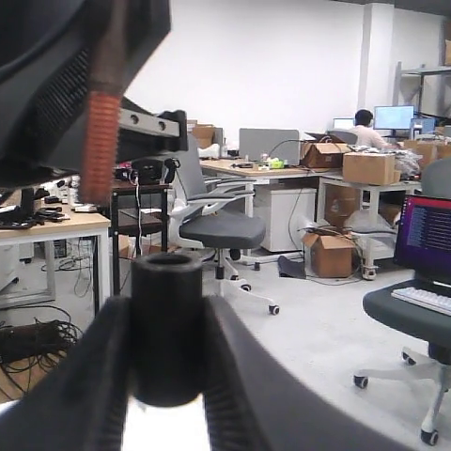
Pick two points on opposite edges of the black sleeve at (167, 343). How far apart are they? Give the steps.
True span ≈ 3.4 cm
Opposite edges: (167, 253), (167, 407)
Apparent span = 407 - 253 = 154 px
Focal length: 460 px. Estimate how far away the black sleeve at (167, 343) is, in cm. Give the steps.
Distance from the camera = focal length · true span / apparent span = 460 · 3.4 / 154 = 10.2 cm
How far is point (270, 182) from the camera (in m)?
3.463
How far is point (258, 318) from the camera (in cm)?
253.1
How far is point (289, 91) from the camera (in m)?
4.770
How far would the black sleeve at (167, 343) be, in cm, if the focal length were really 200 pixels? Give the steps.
Distance from the camera = focal length · true span / apparent span = 200 · 3.4 / 154 = 4.4 cm
